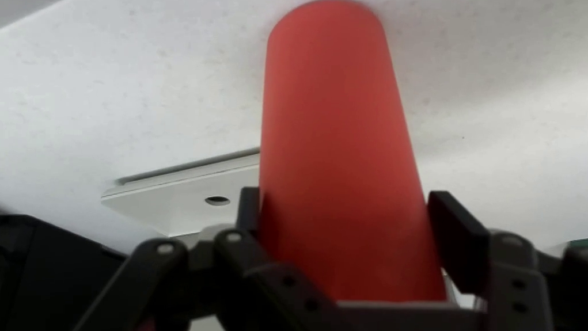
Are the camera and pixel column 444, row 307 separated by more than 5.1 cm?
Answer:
yes
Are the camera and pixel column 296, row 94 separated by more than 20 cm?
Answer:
no
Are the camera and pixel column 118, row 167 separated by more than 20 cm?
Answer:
yes
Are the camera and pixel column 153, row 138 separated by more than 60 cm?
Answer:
no
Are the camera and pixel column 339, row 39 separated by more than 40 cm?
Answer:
no
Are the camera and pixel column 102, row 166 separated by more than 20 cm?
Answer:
yes
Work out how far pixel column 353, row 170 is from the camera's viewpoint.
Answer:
14.9 cm
